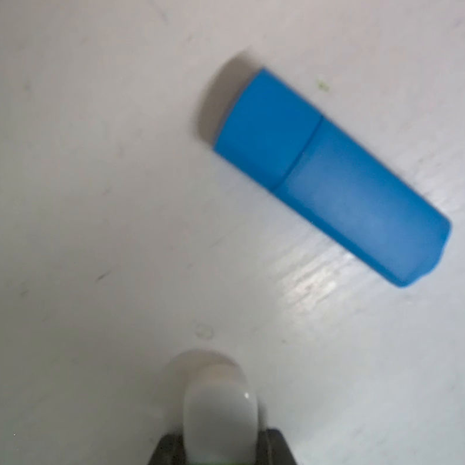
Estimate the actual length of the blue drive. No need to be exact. 5 cm.
